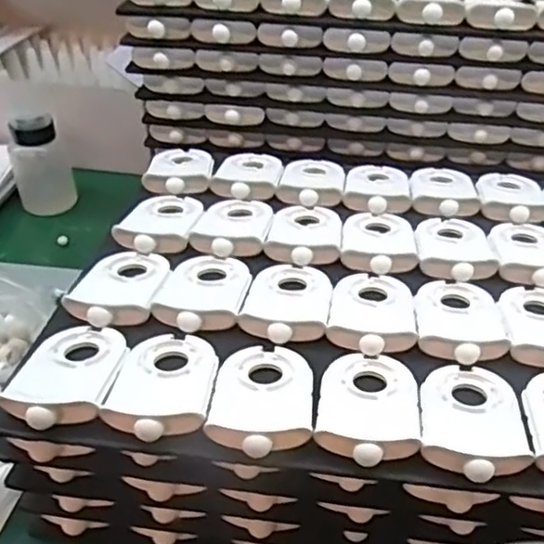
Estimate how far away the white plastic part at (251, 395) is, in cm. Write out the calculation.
Edges: (257, 345), (257, 459)
Real size ≈ 6.7 cm
Size in the image = 459 - 345 = 114 px
Focal length ≈ 650 px
Distance = focal length · real size / size in the image = 650 · 6.7 / 114 = 38.2 cm
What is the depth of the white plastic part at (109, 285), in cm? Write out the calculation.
Edges: (62, 305), (169, 264)
Real size ≈ 8.2 cm
Size in the image = √((169 - 62)² + (305 - 264)²) = 115 px
Distance = focal length · real size / size in the image = 650 · 8.2 / 115 = 46.3 cm
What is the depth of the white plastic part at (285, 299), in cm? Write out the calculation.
Edges: (239, 313), (328, 312)
Real size ≈ 6.3 cm
Size in the image = √((328 - 239)² + (313 - 312)²) = 89 px
Distance = focal length · real size / size in the image = 650 · 6.3 / 89 = 46.0 cm
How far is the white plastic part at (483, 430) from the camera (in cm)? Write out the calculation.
Edges: (476, 367), (476, 483)
Real size ≈ 6.8 cm
Size in the image = 483 - 367 = 116 px
Distance = focal length · real size / size in the image = 650 · 6.8 / 116 = 38.1 cm
